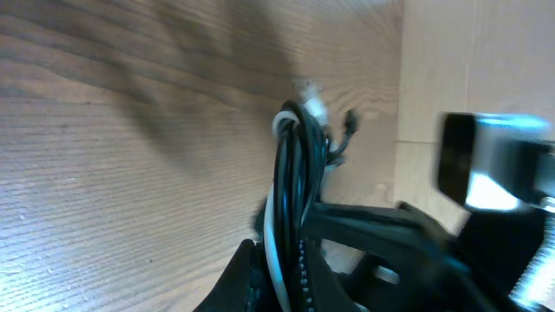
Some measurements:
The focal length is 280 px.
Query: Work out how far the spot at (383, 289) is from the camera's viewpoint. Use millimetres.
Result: The depth is 120 mm.
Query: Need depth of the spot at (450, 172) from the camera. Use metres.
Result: Approximately 0.138 m.
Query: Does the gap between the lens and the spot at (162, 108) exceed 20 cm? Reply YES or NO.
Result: YES.
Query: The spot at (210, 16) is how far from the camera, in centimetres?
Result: 27.0 cm or so.
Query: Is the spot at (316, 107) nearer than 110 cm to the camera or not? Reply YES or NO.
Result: YES.
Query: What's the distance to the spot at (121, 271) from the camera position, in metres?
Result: 0.222 m.
